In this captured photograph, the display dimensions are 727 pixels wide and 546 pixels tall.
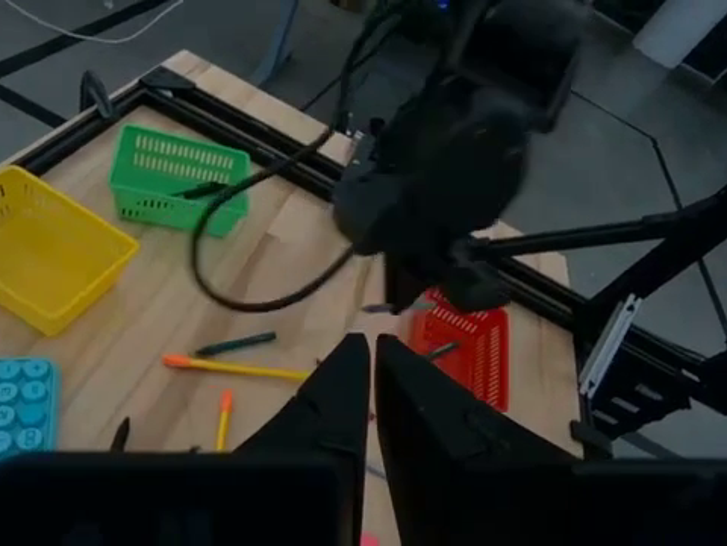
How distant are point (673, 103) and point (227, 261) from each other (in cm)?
622.7

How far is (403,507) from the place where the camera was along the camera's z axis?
83 millimetres

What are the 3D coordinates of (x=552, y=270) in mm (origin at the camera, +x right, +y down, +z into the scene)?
(313, -4, 840)

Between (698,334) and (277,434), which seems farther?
(698,334)

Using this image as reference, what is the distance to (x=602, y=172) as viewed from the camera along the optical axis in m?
3.623

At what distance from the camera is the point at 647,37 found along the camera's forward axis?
5.497m

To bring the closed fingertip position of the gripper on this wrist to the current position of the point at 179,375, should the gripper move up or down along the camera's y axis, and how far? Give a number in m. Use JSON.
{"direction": "down", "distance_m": 0.077}

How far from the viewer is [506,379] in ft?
1.832

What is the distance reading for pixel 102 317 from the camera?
457 mm

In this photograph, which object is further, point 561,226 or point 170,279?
point 561,226

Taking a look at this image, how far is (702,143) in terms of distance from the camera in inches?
205.11

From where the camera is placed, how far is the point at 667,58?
5.549m

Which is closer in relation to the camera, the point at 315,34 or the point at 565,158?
the point at 315,34

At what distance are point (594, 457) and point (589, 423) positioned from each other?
1.85 inches

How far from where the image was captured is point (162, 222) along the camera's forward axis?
55.1cm

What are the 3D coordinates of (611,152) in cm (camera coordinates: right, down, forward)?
(192.9, -94.2, 395.8)

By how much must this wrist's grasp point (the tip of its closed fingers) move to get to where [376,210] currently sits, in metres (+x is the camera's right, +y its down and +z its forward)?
(0.006, -0.064, 0.239)

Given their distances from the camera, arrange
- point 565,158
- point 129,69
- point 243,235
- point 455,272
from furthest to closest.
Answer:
point 565,158 > point 129,69 > point 243,235 > point 455,272

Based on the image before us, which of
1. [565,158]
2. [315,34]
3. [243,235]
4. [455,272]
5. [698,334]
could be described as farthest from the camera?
[565,158]

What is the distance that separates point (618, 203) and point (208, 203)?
3.426 m

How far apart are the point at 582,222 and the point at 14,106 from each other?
9.476 feet

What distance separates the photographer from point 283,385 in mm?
497

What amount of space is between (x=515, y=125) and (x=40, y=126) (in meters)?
1.963

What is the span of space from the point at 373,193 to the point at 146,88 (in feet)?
1.625

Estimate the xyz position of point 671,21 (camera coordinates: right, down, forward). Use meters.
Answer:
(3.228, -2.635, 5.352)

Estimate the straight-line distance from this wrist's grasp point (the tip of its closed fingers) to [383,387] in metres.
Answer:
0.017

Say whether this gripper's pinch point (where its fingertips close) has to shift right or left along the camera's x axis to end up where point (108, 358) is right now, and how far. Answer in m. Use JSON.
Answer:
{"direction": "left", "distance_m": 0.238}
